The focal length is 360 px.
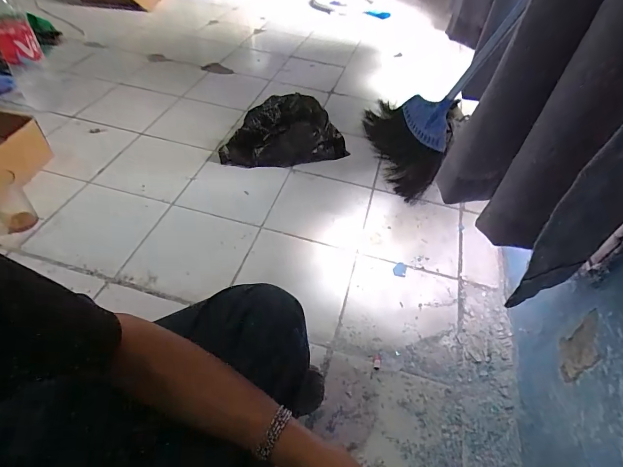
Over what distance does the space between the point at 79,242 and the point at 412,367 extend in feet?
2.167

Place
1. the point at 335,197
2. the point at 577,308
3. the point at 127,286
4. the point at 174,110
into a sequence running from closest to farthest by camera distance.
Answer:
1. the point at 577,308
2. the point at 127,286
3. the point at 335,197
4. the point at 174,110

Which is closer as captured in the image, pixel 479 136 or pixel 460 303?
pixel 479 136

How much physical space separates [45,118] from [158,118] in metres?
0.254

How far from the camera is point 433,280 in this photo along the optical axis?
0.692 meters

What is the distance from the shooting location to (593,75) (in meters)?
0.370

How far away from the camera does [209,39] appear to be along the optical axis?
4.715 feet

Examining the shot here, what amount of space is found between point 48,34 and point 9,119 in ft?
2.092

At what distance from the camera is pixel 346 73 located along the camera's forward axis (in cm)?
126.8

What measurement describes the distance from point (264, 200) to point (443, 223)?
396 mm

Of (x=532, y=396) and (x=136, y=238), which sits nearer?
(x=532, y=396)

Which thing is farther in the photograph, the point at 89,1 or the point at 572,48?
the point at 89,1

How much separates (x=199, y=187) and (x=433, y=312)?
55.5 centimetres

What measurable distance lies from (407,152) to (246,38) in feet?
2.936

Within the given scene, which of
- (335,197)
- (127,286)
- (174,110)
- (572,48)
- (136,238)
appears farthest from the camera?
(174,110)

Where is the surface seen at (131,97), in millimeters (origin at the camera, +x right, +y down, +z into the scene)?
(-527, -401, 1053)

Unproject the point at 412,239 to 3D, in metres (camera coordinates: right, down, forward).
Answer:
(0.211, 0.013, 0.751)

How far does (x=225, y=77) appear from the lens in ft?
3.764

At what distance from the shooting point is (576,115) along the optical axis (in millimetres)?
401

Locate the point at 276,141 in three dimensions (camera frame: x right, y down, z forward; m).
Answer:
(-0.088, -0.229, 0.892)

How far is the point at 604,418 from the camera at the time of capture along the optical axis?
365 millimetres

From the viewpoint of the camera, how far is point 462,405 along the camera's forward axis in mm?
530

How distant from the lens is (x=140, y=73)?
112.0cm
